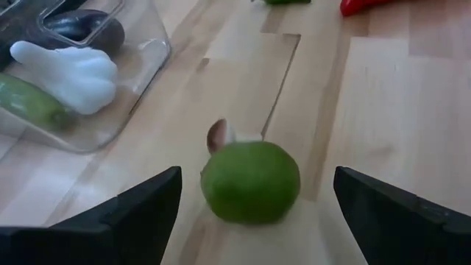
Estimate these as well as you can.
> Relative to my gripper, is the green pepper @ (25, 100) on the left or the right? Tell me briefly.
Left!
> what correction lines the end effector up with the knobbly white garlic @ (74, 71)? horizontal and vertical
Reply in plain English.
Needs 14.2 centimeters to the left and 3.9 centimeters up to point at the knobbly white garlic @ (74, 71).
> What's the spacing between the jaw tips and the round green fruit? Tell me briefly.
0.6 centimeters.
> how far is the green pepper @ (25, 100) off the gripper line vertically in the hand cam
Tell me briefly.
1.6 centimeters up relative to the gripper axis.
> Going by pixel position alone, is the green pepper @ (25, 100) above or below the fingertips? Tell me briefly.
In the picture, the green pepper @ (25, 100) is above the fingertips.
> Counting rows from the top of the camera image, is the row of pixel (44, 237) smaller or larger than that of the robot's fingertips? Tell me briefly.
The row number is larger for pixel (44, 237).
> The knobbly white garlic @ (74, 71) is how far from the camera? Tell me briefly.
It's about 19.0 centimeters away.
